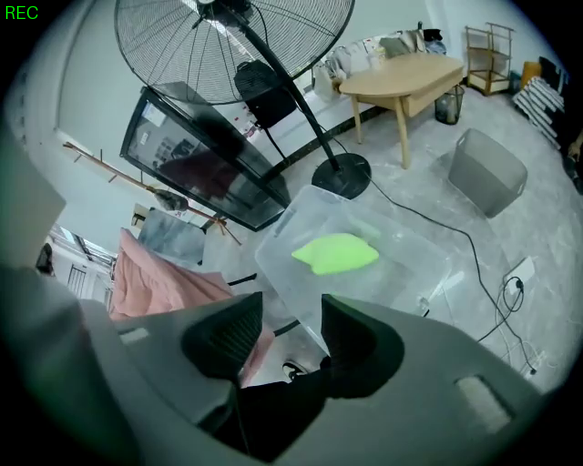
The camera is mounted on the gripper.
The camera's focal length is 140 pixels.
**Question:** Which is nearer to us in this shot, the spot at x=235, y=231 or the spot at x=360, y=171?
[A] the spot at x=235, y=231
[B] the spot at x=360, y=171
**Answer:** B

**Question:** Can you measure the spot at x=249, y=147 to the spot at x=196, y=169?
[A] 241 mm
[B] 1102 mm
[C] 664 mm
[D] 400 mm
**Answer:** D

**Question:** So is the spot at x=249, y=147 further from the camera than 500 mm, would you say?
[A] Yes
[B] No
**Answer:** A

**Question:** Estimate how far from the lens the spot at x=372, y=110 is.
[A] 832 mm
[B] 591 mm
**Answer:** A

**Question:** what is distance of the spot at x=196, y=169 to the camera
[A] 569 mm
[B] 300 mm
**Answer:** A

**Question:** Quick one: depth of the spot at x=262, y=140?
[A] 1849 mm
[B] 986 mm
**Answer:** B

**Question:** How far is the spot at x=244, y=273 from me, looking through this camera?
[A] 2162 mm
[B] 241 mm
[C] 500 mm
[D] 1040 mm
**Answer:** D

